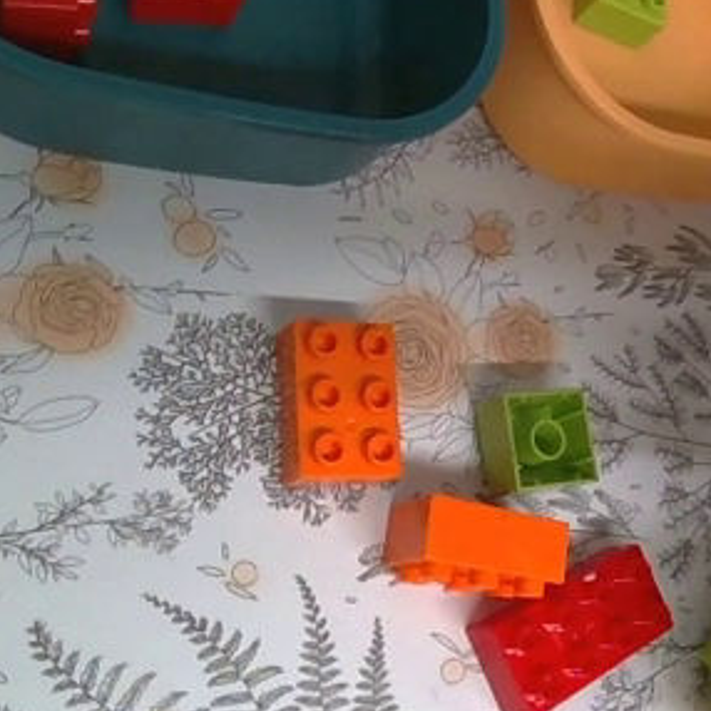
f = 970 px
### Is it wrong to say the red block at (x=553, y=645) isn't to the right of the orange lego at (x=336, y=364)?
yes

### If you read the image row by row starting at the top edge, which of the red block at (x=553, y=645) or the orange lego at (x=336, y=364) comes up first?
the orange lego

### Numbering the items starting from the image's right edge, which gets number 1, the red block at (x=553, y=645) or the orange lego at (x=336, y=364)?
the red block

